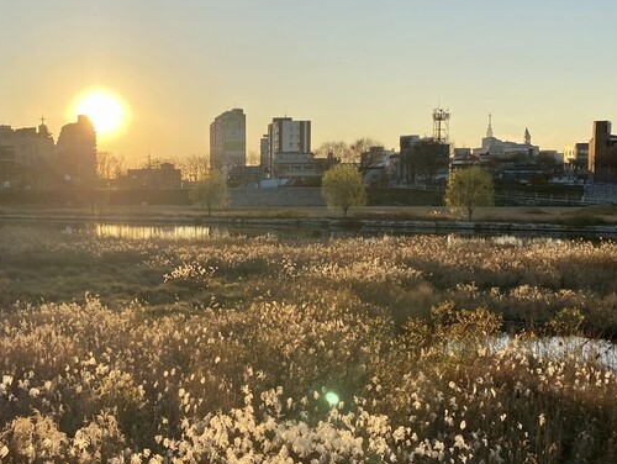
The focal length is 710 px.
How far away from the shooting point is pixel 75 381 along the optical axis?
421 inches

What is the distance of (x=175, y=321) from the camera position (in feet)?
57.7

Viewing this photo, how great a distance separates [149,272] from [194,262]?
2.48 meters

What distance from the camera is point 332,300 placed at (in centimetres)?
2065

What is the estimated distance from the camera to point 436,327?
61.3ft

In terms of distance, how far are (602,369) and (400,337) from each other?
4.40 m

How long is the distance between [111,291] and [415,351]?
11.6 meters

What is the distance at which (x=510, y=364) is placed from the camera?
43.1ft

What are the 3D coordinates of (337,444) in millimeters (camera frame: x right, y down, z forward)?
(323, 2458, 8168)

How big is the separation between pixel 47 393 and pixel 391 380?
5887mm

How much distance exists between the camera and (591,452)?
10.3m

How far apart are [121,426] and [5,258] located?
2325cm

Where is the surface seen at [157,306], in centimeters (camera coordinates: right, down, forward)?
(-456, 226, 2086)

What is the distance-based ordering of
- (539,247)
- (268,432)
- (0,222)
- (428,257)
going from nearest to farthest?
1. (268,432)
2. (428,257)
3. (539,247)
4. (0,222)

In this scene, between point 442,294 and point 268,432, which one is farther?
point 442,294

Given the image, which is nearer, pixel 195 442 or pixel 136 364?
pixel 195 442

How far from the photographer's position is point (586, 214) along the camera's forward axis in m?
74.6

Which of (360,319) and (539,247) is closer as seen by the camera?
(360,319)

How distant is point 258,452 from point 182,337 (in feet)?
20.3

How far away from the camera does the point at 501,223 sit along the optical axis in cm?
6417

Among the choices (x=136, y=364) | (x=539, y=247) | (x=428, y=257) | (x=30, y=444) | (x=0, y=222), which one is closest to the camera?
(x=30, y=444)

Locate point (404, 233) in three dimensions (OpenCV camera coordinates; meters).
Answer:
(7.36, 0.21, 57.18)

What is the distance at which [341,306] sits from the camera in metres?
20.0
